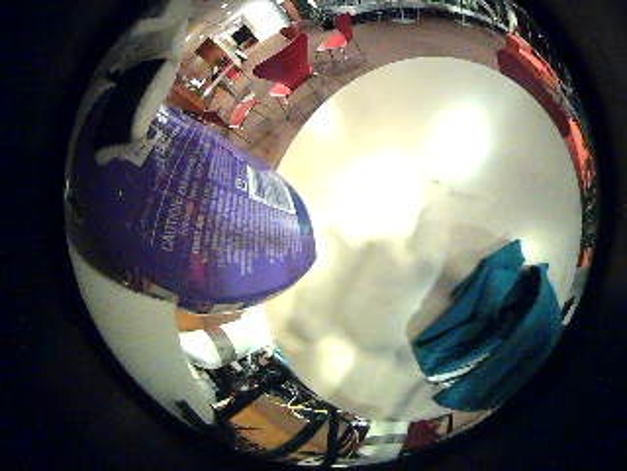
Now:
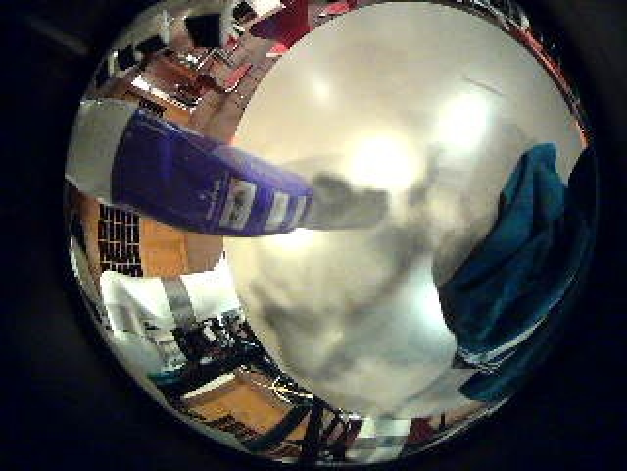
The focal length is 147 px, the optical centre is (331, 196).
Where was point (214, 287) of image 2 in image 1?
[248, 333]
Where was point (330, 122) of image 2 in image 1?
[344, 236]
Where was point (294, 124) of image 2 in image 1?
[316, 231]
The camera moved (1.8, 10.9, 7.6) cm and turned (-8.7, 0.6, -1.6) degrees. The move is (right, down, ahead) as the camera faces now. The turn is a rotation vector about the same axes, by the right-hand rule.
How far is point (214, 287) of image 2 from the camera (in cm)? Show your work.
In image 1: (248, 333)
Lens distortion: too large to triangulate
Depth ~ 21.3 cm
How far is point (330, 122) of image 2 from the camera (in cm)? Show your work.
In image 1: (344, 236)
Lens distortion: small
With the camera's turn undone = (344, 236) rotated by (8.7, -0.6, 1.6) degrees = (341, 213)
Parallax in y = 213 - 122 = 91 px
Pixels from centre = 213 - 196 = 17 px
Depth = (focal length * move down - pixels from centre * move ahead) / parallax = (147 * 10.9 - 17 * 7.6) / 91 = (1602.3 - 129.2) / 91 = 1473.1 / 91 = 16.2 cm
